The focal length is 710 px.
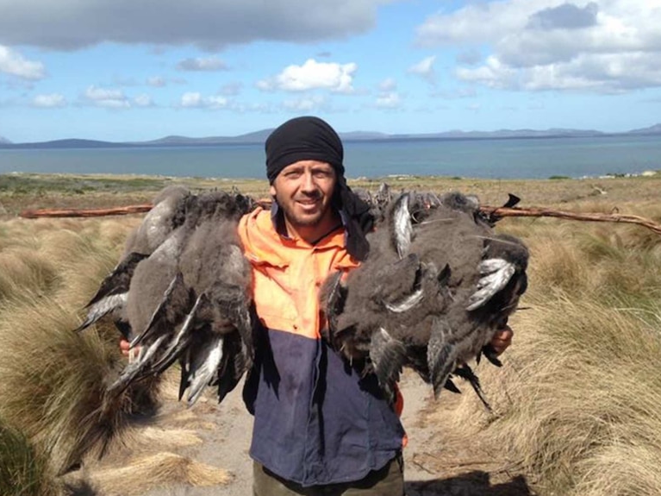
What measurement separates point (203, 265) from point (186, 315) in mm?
186

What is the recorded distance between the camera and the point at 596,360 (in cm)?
475

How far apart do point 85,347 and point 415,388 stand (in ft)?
9.39

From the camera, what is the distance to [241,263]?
2519 mm

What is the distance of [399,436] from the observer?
2.66m

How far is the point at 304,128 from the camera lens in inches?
95.9

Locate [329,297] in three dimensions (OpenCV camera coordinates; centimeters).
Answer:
(0, 17, 242)

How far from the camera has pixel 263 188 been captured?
1927 inches

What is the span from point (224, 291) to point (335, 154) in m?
0.61

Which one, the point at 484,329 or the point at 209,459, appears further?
the point at 209,459

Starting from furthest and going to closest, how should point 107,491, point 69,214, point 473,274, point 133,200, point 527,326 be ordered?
point 133,200 > point 527,326 > point 107,491 > point 69,214 > point 473,274

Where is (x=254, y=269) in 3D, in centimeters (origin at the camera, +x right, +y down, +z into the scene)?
(-27, 8, 257)

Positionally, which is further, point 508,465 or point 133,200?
point 133,200

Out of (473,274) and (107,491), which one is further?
(107,491)

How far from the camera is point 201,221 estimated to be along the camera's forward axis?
8.92 feet

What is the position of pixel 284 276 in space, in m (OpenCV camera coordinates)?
(-0.16, 0.10, 2.53)

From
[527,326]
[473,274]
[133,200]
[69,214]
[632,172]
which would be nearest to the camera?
[473,274]

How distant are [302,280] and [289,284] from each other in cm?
5

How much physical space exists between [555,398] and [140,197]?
41.3m

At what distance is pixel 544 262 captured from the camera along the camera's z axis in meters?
8.09

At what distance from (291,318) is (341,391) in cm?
32

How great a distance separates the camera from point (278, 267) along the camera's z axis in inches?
100

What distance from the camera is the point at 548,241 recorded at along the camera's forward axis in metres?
8.92
